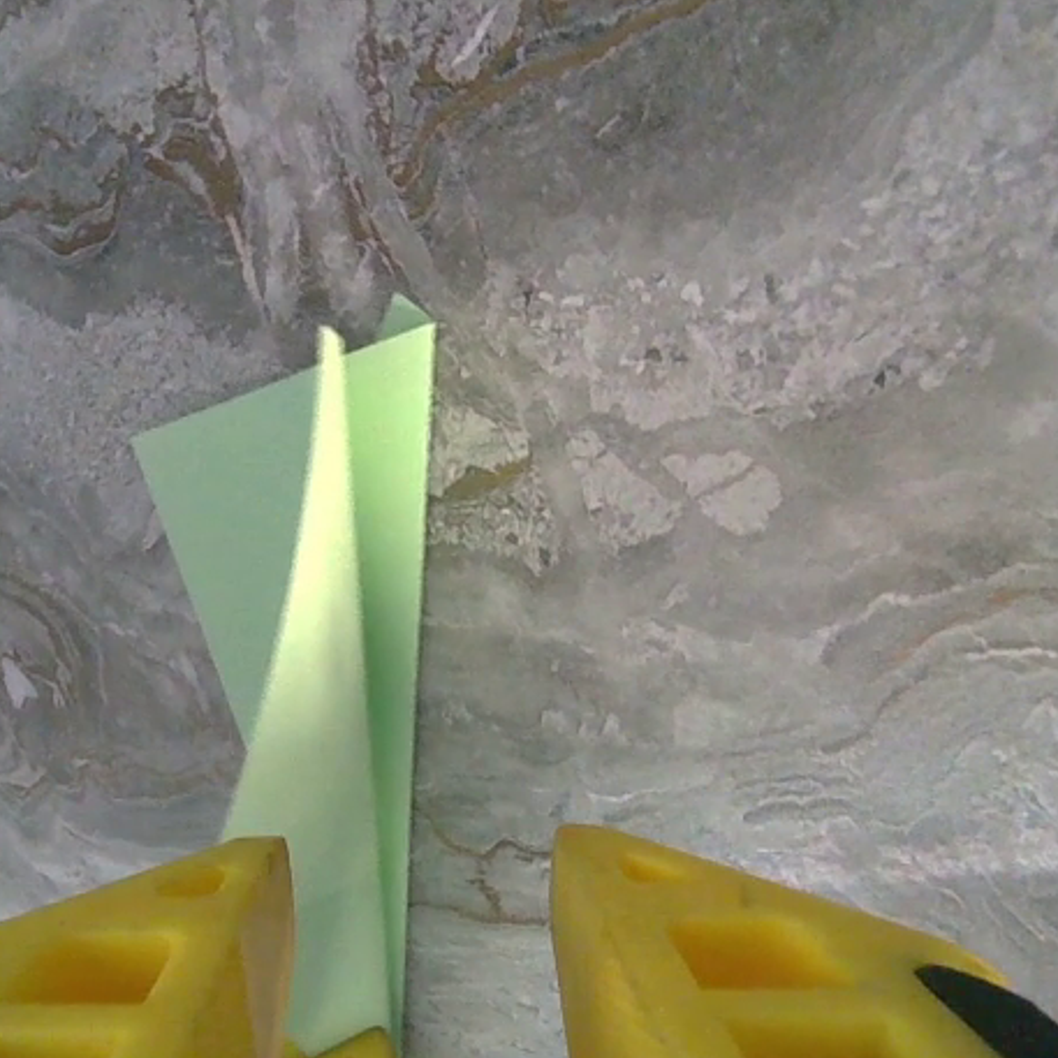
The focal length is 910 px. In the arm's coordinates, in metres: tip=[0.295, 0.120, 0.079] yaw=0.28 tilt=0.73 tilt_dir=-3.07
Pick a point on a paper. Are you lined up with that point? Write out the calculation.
Paper: pixel (288, 487)
Spot straight below the gripper: (694, 661)
Offset right in the picture ≈ -0.088 m
Offset up in the picture ≈ 0.015 m
Picture right, in the arm's axes = (cos(yaw), sin(yaw)) = (cos(0.28), sin(0.28)) = (0.961, 0.276)
Picture up, in the arm's axes = (-sin(yaw), cos(yaw)) = (-0.276, 0.961)
Move = offset right · picture right + offset up · picture up = -0.088 · (0.961, 0.276) + 0.015 · (-0.276, 0.961) = (-0.089, -0.010) m
New position = tip + move = (0.295, 0.120) + (-0.089, -0.010) = (0.206, 0.110) m
Distance to move = √((-0.089)² + (-0.010)²) = 0.090 m
Lined up (within 0.02 m)? 0.090 ≥ 0.02, so no
